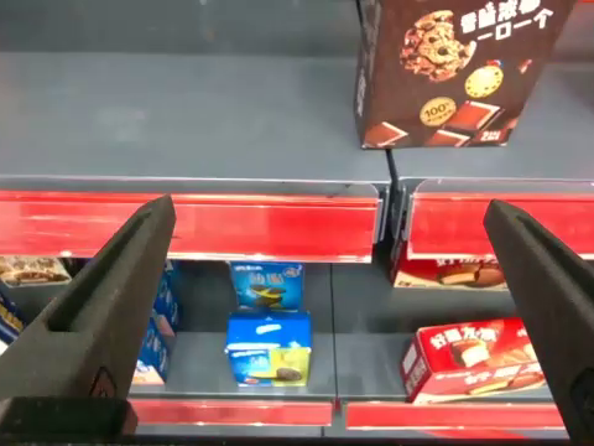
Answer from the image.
The camera depth at the surface at <319, 170> is 9.1 inches.
The distance separating the surface at <383, 300> and the surface at <550, 207> is roughly 15.6 inches.
The straight-line distance between the surface at <427, 104> and the surface at <319, 170> is 2.7 inches.
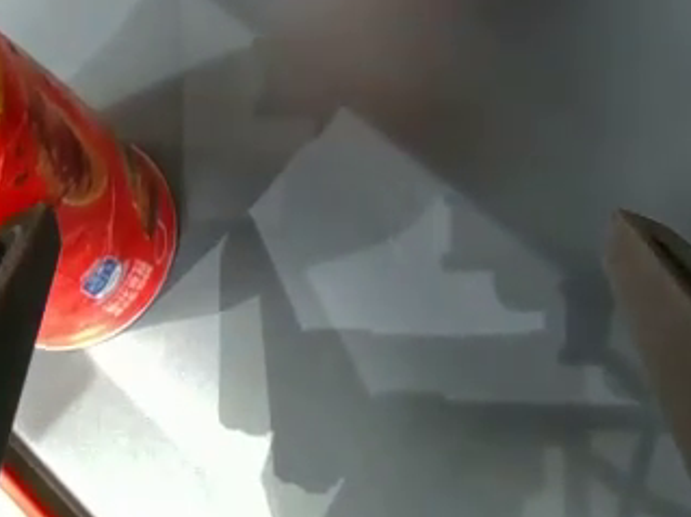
The camera depth at the surface at <455, 483> is 8.1 inches.
The distance separating the surface at <455, 483> and the surface at <659, 16> is roughly 6.6 inches.
The straight-line distance between the surface at <148, 18> and the surface at <451, 191> is 4.8 inches.
